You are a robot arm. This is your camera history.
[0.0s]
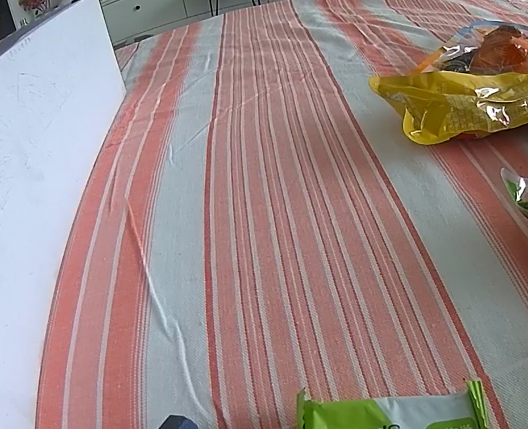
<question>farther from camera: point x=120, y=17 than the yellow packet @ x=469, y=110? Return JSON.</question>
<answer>{"answer": true}</answer>
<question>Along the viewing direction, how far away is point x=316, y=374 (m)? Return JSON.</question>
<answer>{"answer_m": 0.115}</answer>
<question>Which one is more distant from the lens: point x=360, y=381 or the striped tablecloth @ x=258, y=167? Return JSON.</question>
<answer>{"answer": "striped tablecloth @ x=258, y=167"}</answer>
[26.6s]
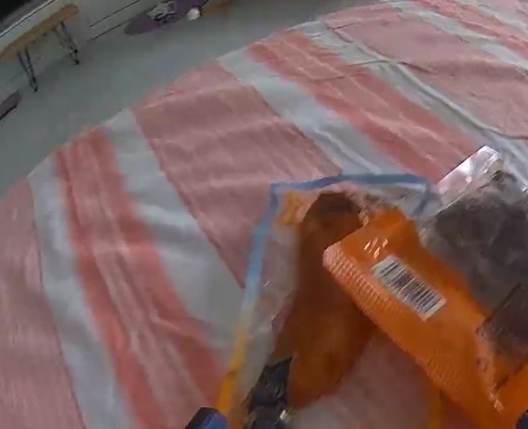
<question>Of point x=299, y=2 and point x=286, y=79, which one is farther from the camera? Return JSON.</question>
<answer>{"answer": "point x=299, y=2"}</answer>
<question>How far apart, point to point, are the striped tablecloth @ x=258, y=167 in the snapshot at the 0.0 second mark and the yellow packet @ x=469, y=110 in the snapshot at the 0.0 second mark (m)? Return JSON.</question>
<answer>{"answer_m": 0.107}</answer>
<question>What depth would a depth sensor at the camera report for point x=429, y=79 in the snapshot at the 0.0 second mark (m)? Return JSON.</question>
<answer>{"answer_m": 0.200}</answer>
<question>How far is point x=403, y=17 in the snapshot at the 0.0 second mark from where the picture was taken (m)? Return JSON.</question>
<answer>{"answer_m": 0.370}</answer>
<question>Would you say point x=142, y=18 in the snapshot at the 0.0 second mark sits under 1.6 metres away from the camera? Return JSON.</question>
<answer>{"answer": false}</answer>
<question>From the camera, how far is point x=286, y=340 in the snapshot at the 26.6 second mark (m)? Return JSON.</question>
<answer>{"answer_m": 0.155}</answer>
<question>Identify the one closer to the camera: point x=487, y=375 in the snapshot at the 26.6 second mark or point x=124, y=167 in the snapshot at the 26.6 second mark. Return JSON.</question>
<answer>{"answer": "point x=487, y=375 in the snapshot at the 26.6 second mark"}</answer>
